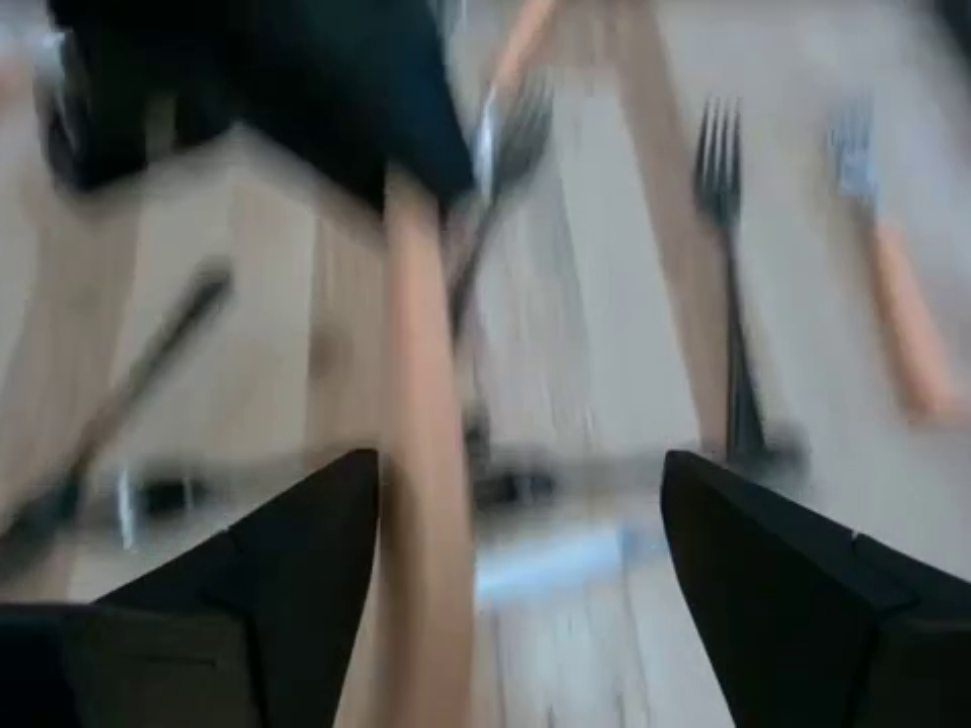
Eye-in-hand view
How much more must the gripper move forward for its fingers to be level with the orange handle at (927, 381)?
It's 18.1 cm.
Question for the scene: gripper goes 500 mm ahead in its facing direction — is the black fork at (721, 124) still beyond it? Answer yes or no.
No
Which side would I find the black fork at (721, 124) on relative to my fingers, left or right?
Confirmed: right.
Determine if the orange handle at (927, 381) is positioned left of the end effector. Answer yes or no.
No
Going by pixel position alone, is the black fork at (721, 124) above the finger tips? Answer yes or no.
Yes.
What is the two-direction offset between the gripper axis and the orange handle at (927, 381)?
Shift 20.1 cm right and 5.5 cm down.
